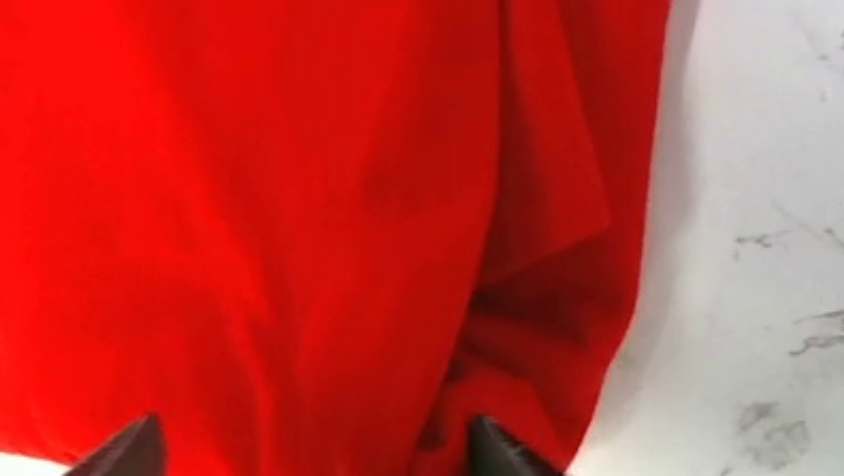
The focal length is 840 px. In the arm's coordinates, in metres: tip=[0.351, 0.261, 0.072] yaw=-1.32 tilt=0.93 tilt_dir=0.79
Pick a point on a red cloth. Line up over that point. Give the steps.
Red cloth: at (265, 105)
Spot straight below the gripper: (365, 424)
Error right in the image ≈ -0.024 m
Error up in the image ≈ 0.063 m
Image right, in the arm's axes = (cos(yaw), sin(yaw)) = (cos(-1.32), sin(-1.32)) = (0.248, -0.969)
Image up, in the arm's axes = (-sin(yaw), cos(yaw)) = (0.969, 0.248)
Move = error right * image right + error up * image up = -0.024 * (0.248, -0.969) + 0.063 * (0.969, 0.248) = (0.055, 0.039) m
Target = tip + move = (0.351, 0.261) + (0.055, 0.039) = (0.406, 0.300) m
Distance to move = sqrt(0.055^2 + 0.039^2) = 0.067 m
Already lined up (within 0.02 m)? 0.067 >= 0.02, so no
